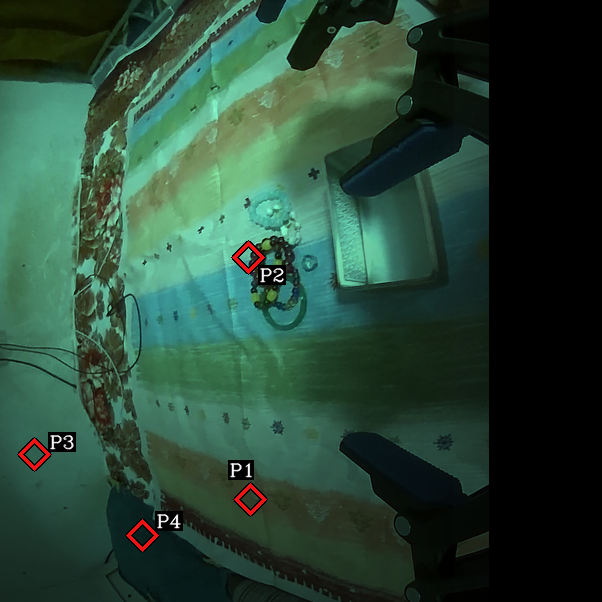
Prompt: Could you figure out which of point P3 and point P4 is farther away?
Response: Point P3

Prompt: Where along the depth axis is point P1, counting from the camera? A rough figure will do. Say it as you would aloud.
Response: Forty-two centimetres

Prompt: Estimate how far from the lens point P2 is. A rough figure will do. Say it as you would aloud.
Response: Forty-three centimetres

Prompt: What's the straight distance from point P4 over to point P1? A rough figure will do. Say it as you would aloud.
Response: Forty-nine centimetres

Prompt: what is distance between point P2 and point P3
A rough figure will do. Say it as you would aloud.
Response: Ninety-seven centimetres

